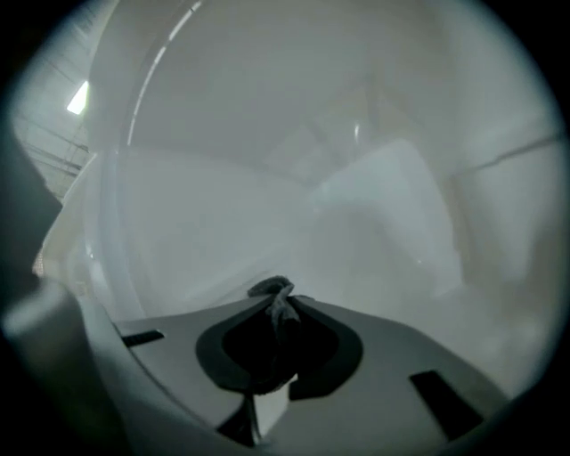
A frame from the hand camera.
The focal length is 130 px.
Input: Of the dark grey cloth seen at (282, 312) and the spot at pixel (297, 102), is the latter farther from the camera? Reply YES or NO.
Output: YES
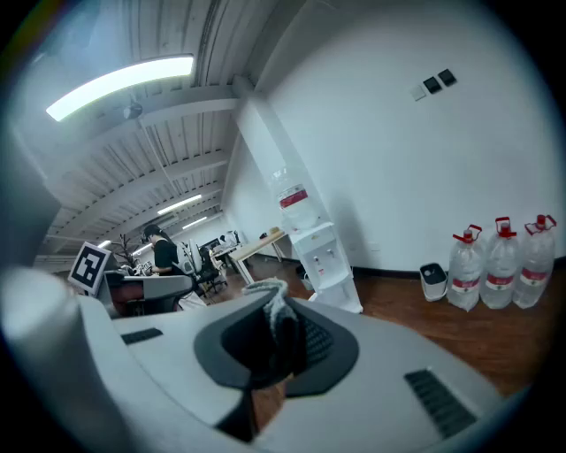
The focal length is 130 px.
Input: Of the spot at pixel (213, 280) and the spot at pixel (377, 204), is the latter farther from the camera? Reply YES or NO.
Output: NO
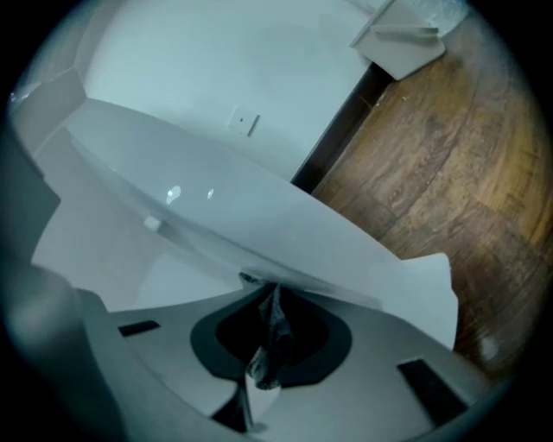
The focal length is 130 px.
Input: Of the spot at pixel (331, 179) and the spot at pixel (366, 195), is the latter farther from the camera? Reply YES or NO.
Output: NO
